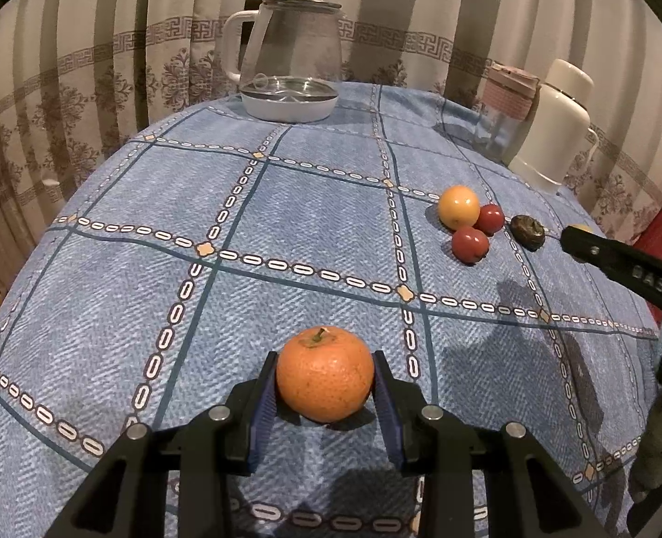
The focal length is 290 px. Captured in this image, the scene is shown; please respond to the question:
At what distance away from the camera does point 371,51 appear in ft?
1.519

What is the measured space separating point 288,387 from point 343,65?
61.5 centimetres

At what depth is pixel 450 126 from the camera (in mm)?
460

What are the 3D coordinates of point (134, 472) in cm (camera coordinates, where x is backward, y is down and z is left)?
(-4.3, 4.8, 4.8)

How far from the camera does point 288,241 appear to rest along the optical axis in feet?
0.604

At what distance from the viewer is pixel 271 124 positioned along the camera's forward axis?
13.30 inches

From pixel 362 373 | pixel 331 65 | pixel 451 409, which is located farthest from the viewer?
pixel 331 65

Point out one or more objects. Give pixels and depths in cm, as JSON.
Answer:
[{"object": "orange tangerine", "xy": [325, 374], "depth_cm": 9.3}]

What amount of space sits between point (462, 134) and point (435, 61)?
153 mm

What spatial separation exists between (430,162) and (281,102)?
0.212m

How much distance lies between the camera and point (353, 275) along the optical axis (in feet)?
0.573

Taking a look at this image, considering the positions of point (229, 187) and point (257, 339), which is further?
point (229, 187)

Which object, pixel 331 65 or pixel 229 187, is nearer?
pixel 229 187

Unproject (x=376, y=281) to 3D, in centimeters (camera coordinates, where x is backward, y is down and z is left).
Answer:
(-17.5, 0.8, -2.8)

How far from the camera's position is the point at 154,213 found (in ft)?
0.571

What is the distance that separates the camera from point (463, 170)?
31.7 cm

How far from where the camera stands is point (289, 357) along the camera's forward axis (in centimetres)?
10.0

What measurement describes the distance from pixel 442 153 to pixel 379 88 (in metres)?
0.205
